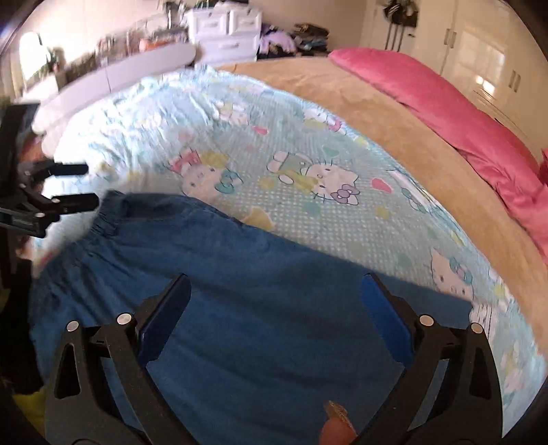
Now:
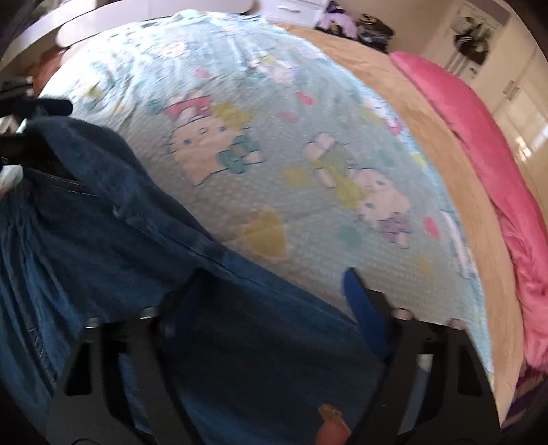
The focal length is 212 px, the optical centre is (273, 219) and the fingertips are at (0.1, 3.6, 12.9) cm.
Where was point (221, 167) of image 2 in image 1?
[219, 193]
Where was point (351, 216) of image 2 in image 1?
[310, 196]
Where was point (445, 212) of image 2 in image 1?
[392, 171]
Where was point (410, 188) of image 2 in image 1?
[355, 164]
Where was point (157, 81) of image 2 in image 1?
[153, 149]
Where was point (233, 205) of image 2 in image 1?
[233, 211]
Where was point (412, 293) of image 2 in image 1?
[374, 231]
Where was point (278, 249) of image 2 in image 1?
[267, 226]
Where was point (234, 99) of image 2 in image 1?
[213, 148]
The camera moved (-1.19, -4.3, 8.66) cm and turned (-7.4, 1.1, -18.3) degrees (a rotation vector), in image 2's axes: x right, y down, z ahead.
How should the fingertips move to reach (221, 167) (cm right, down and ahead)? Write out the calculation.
Match in image 1: (219, 193)
Lens distortion: small
Without the rotation = (219, 193) rotated by (7.4, -1.1, 18.3) degrees = (229, 148)
Disparity in y = 148 - 167 = -19 px
Pixels from centre = 148 - 219 = -71 px
Depth = (focal length × move down - pixels from centre × move ahead) / disparity = (212 × (-4.3) - (-71) × 8.66) / (-19) = (-911.6 - (-614.86)) / (-19) = -296.74 / (-19) = 15.6 cm
Right of the camera ≈ -4.0 cm
Down from the camera ≈ -4.0 cm
Offset = (right, down, depth) - fingertips = (-4.0, -4.0, 15.6) - (0.1, 3.6, 12.9) = (-4.1, -7.6, 2.7) cm
Would the fingertips close on that exact spot? no
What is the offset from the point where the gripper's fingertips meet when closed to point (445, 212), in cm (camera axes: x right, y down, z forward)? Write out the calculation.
Match in image 1: (392, 171)
Lens distortion: too large to triangulate
Estimated depth ≈ 20.6 cm
Right of the camera ≈ 22.0 cm
Down from the camera ≈ -0.9 cm
Offset = (right, down, depth) - fingertips = (22.0, -0.9, 20.6) - (0.1, 3.6, 12.9) = (21.9, -4.5, 7.7) cm
Would the fingertips close on that exact spot? no
